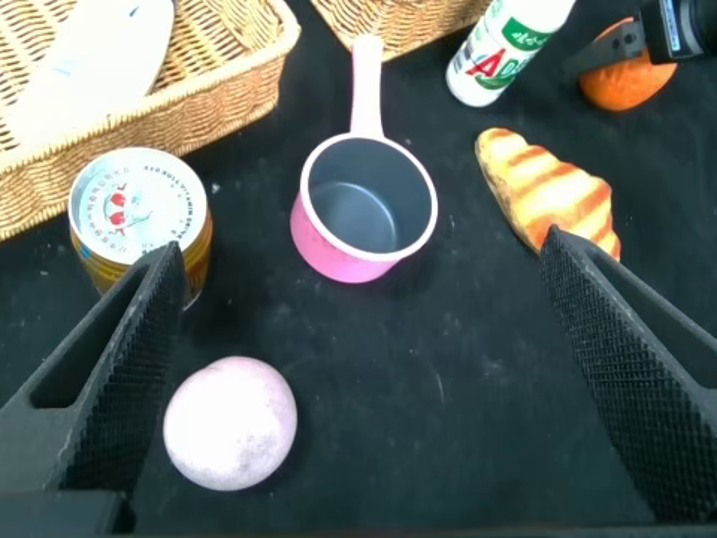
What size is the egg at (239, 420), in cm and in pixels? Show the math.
Real size ≈ 6.7 cm
Edge pixels: (170, 458), (291, 392)
Size in the image = √((291 - 170)² + (458 - 392)²) = 138 px
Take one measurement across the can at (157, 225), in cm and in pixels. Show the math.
Real size ≈ 6.2 cm
Edge pixels: (69, 211), (211, 234)
Size in the image = √((211 - 69)² + (234 - 211)²) = 144 px
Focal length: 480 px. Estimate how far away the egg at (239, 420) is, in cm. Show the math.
Depth = focal length × real size / size in the image = 480 × 6.7 / 138 = 23.3 cm
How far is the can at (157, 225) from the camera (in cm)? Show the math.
Depth = focal length × real size / size in the image = 480 × 6.2 / 144 = 20.7 cm
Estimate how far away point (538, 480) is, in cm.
31.6
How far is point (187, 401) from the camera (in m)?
0.237
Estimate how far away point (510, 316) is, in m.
0.355
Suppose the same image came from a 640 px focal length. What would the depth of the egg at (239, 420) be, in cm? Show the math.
Depth = focal length × real size / size in the image = 640 × 6.7 / 138 = 31.1 cm
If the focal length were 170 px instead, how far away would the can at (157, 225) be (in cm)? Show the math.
Depth = focal length × real size / size in the image = 170 × 6.2 / 144 = 7.3 cm
